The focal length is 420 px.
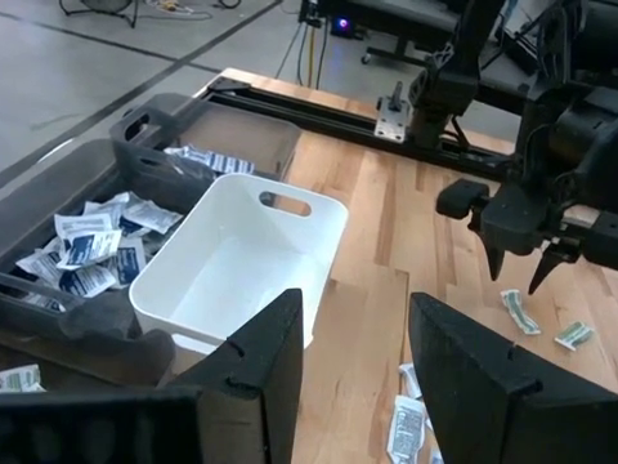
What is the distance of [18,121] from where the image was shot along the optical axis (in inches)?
83.52

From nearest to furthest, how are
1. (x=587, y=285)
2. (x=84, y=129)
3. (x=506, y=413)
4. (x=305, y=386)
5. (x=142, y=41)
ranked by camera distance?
(x=506, y=413) → (x=305, y=386) → (x=587, y=285) → (x=84, y=129) → (x=142, y=41)

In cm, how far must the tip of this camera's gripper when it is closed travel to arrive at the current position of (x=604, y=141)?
28.0

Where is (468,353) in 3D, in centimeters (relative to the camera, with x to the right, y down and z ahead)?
(2.8, 2.1, 7.2)

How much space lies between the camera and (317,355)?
37.9 cm

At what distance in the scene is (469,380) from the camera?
71mm

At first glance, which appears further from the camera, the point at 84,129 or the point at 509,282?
the point at 84,129

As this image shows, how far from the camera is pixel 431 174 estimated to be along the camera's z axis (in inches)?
26.21

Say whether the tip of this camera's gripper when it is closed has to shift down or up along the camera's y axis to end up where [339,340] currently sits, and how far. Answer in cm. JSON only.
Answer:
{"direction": "down", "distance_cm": 8.3}

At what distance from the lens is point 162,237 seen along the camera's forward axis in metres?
0.431

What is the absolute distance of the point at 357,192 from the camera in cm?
59.1

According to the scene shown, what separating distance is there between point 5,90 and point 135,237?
2.549 meters

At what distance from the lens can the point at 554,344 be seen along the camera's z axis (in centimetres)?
43.3

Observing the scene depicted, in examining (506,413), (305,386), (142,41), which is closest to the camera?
(506,413)

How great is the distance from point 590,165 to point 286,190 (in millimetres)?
268

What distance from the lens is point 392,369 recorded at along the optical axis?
380 millimetres

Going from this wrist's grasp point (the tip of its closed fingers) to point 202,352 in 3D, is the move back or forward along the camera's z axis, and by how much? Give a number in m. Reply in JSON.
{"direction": "forward", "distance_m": 0.189}

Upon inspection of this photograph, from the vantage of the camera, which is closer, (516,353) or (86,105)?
(516,353)

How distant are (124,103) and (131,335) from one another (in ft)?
7.923

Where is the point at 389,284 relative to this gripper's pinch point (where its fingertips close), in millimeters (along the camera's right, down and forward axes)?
(77, 38, 356)

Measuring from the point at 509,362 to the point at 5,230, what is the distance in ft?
1.317

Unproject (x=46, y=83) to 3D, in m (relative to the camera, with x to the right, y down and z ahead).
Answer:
(-1.521, -0.864, 2.460)

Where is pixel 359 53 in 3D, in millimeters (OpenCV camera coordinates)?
(449, -1564, 3650)

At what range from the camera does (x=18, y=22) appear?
3.047 meters

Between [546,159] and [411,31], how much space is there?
69.4 cm

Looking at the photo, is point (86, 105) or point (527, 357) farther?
point (86, 105)

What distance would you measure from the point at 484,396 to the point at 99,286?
362 millimetres
